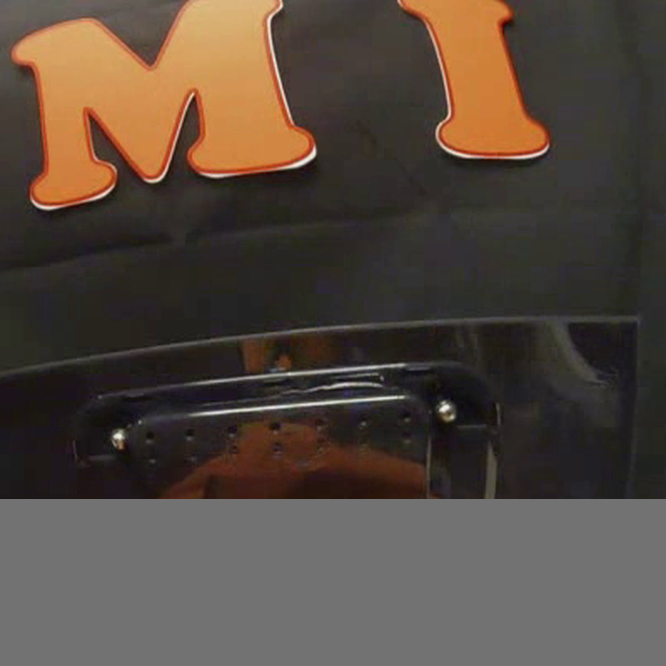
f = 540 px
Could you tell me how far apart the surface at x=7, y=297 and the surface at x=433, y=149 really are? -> 0.602 metres
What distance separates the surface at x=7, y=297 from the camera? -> 0.630 metres
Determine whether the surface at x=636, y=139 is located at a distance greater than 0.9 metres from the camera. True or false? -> false
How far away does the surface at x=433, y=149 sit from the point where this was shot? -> 0.678 metres
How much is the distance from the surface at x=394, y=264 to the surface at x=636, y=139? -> 0.466 metres
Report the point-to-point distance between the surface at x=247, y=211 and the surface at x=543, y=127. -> 0.427 metres
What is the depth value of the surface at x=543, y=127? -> 0.693 metres
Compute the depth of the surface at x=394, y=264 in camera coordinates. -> 0.669 metres
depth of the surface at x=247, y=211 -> 0.656 metres
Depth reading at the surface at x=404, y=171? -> 0.674 metres
